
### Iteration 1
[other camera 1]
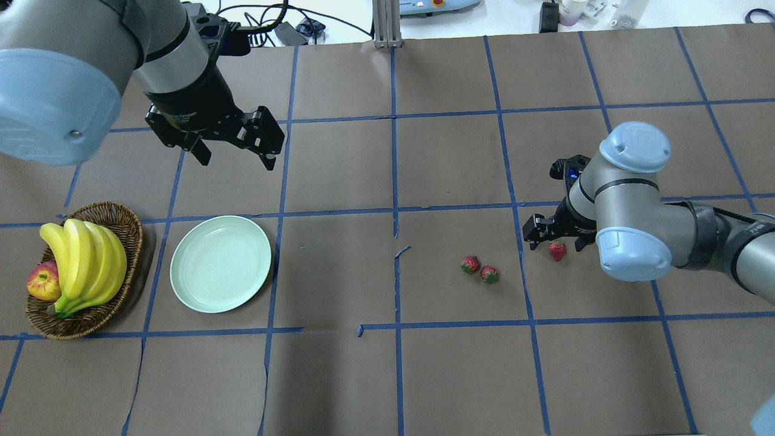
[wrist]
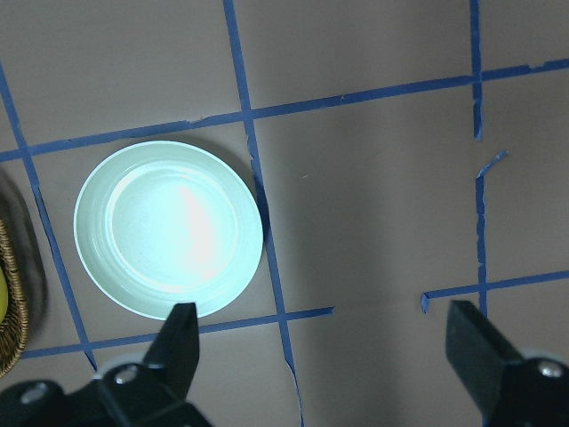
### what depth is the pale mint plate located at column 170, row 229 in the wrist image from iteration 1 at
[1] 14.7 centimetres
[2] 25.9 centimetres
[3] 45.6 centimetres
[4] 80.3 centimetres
[3] 45.6 centimetres


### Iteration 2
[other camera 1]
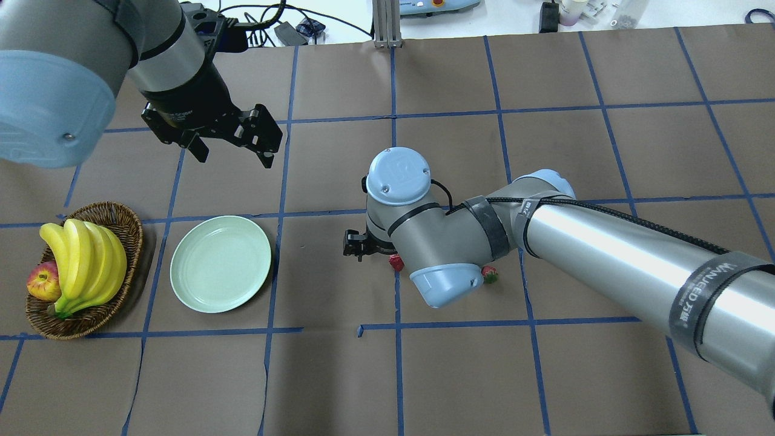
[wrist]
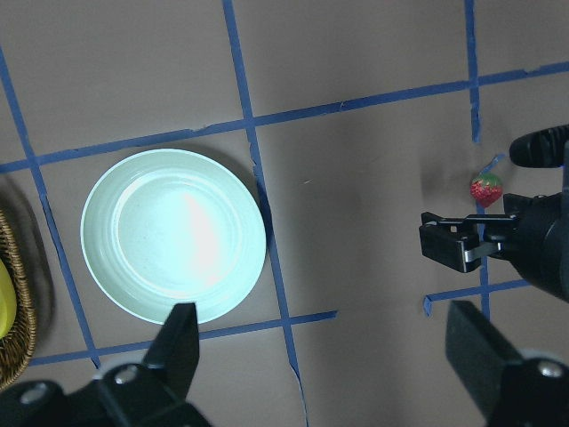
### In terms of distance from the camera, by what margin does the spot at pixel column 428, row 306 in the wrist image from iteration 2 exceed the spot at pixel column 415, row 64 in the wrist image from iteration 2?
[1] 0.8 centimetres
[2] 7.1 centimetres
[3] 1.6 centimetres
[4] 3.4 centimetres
[2] 7.1 centimetres

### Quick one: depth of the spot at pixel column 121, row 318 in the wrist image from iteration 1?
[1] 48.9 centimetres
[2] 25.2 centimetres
[1] 48.9 centimetres

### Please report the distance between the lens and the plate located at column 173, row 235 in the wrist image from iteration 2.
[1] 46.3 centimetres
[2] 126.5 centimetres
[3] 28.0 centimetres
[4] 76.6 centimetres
[1] 46.3 centimetres

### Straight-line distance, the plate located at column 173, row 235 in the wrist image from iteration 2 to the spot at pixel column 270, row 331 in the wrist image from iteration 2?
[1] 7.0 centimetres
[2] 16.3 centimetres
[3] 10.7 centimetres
[2] 16.3 centimetres

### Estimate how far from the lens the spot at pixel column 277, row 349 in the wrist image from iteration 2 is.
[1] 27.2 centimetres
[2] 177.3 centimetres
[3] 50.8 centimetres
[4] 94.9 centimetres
[3] 50.8 centimetres

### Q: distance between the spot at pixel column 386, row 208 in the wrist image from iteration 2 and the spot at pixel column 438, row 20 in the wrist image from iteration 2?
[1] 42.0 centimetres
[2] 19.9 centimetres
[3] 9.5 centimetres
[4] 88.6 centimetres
[2] 19.9 centimetres

